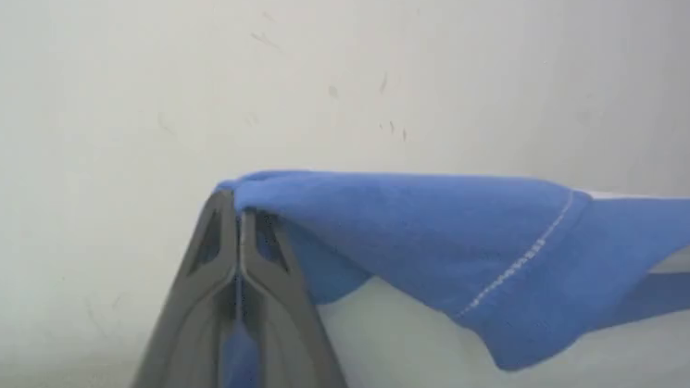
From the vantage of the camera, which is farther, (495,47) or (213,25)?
(495,47)

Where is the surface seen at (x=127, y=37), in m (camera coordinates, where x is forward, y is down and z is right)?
(0.431, -0.162, -0.226)

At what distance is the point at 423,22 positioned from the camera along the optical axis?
53.0 centimetres

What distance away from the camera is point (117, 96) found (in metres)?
0.454

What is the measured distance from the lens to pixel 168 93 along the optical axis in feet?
1.544

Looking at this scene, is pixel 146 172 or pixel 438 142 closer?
pixel 146 172

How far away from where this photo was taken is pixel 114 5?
414mm

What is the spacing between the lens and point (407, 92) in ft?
1.839

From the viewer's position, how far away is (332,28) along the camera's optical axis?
0.498 meters

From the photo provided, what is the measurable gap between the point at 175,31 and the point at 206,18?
0.035m

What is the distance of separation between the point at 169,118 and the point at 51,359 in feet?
1.216

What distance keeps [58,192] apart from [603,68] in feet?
2.274

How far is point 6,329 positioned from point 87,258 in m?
0.150

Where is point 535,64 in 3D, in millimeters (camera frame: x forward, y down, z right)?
(600, -161, 232)

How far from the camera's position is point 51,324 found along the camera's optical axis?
1.801ft

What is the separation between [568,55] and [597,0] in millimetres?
72

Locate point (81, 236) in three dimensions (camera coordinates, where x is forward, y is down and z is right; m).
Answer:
(0.511, 0.055, -0.317)

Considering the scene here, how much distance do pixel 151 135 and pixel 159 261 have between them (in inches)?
6.63

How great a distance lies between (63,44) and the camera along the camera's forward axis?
41.4cm

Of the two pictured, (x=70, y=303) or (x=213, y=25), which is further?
(x=70, y=303)

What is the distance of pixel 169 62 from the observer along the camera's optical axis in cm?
45.7
